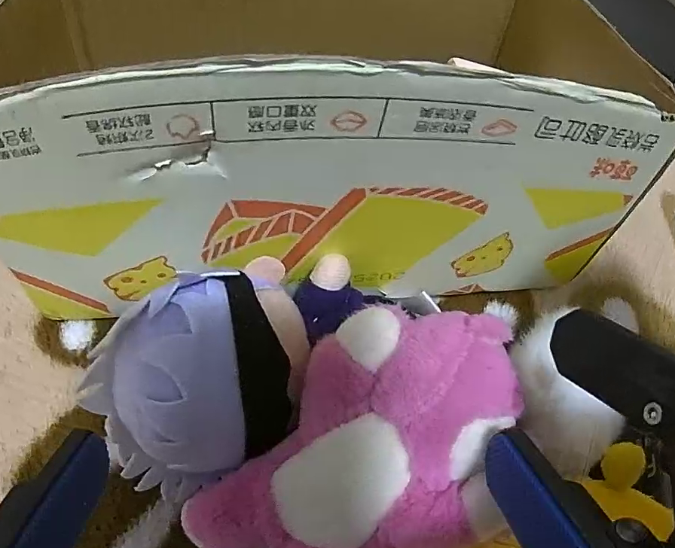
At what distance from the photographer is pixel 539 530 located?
77mm

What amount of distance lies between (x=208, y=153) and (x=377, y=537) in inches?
4.40

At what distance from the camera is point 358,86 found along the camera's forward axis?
10.0 centimetres

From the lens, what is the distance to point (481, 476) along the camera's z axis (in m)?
0.109

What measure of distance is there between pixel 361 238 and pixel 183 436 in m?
0.083

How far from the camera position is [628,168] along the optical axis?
141mm

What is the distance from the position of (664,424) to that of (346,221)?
10.6 centimetres

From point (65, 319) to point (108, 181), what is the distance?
9.2cm

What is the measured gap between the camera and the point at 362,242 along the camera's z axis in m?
0.155

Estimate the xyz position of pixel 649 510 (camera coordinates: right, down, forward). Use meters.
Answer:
(0.108, 0.077, 0.116)

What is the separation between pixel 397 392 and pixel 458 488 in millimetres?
31

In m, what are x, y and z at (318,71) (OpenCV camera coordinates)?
(-0.004, -0.044, 0.095)

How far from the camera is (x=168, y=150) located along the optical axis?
0.107 meters

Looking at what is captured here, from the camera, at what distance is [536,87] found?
0.347 ft

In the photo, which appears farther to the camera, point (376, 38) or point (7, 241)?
point (376, 38)

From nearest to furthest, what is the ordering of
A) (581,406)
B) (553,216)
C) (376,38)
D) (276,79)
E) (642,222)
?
(276,79)
(581,406)
(553,216)
(376,38)
(642,222)

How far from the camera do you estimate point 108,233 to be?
129 millimetres

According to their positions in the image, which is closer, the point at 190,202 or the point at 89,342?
the point at 190,202

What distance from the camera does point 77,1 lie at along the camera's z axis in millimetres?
175

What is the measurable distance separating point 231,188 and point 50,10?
142 millimetres

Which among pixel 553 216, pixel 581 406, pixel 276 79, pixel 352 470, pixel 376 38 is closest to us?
pixel 276 79

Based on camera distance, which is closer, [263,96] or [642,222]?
[263,96]

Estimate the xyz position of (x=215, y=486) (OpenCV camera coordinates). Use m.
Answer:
(-0.038, 0.067, 0.133)
